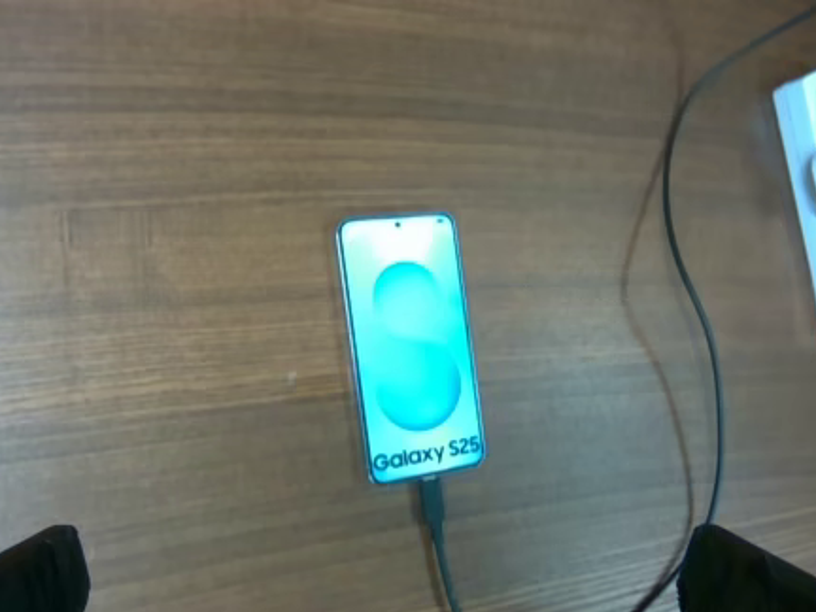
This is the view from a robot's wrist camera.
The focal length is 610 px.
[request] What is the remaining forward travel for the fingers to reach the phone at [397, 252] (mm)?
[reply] 258mm
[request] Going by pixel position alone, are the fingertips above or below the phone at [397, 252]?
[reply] Below
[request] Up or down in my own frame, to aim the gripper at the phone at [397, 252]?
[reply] Down
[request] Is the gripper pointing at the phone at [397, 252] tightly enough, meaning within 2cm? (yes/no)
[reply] No
